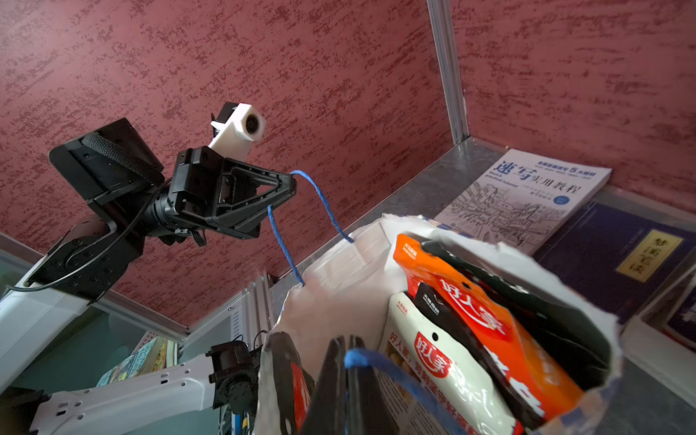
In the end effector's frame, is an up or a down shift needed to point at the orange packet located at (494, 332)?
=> Down.
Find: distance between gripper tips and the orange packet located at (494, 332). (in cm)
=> Approx. 15.8 cm.
